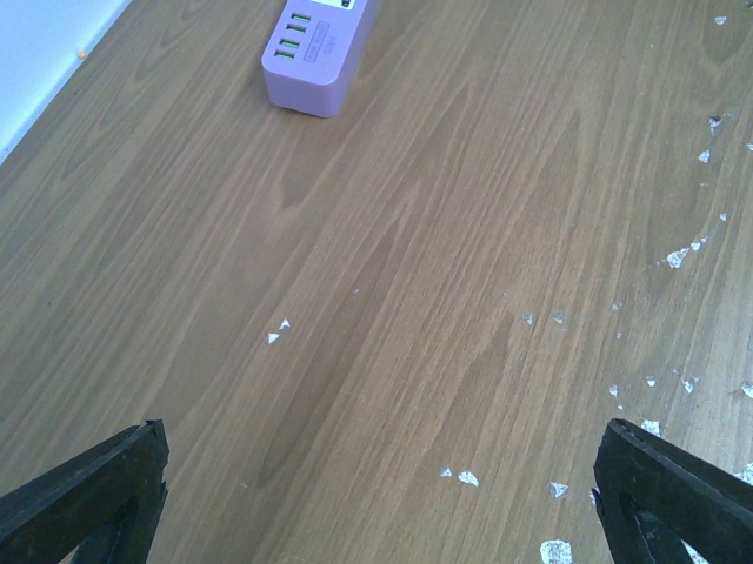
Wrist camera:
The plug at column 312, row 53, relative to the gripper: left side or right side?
left
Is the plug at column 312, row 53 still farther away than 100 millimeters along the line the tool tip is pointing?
Yes
